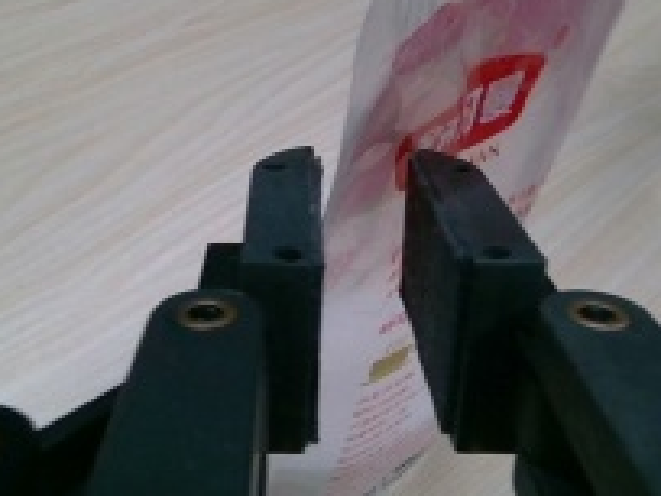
[request] How far back from the lens is pixel [59, 30]?
(A) 38.1 cm
(B) 9.2 cm
(C) 18.7 cm
[reply] (A)
[request] In terms of depth, which comes first from the camera: pixel [92, 439] or pixel [43, 56]?
(A) pixel [92, 439]
(B) pixel [43, 56]
[reply] (A)
[request] Note to self: check how much farther pixel [192, 79] is from the camera than pixel [85, 397].
(A) 7.2 cm
(B) 30.2 cm
(C) 18.7 cm
(D) 11.6 cm
[reply] (D)
[request] distance pixel [192, 79] and pixel [500, 474]
(A) 24.6 cm
(B) 37.6 cm
[reply] (A)
[request] Not the pixel distance, the real one: how far is pixel [59, 30] from pixel [163, 267]?
(A) 10.7 cm
(B) 28.5 cm
(C) 17.5 cm
[reply] (C)
[request] What's the camera depth reading for pixel [500, 474]?
(A) 14.0 cm
(B) 48.5 cm
(C) 26.1 cm
(D) 7.5 cm
[reply] (C)
[request] Give me the depth of pixel [163, 267].
(A) 29.5 cm
(B) 18.4 cm
[reply] (A)
